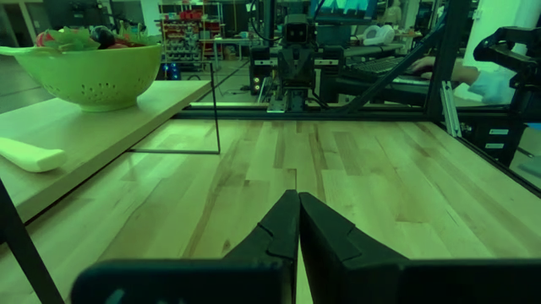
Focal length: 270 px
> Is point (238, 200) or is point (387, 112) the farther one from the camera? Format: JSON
{"value": "point (387, 112)"}
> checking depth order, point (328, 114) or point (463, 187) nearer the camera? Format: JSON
{"value": "point (463, 187)"}
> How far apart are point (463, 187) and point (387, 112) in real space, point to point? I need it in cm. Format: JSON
{"value_cm": 24.3}
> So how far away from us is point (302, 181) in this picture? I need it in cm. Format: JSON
{"value_cm": 35.5}
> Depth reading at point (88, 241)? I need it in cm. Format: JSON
{"value_cm": 28.0}
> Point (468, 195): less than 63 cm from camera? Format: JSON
{"value": true}
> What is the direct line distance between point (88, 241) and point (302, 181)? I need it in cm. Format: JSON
{"value_cm": 24.7}
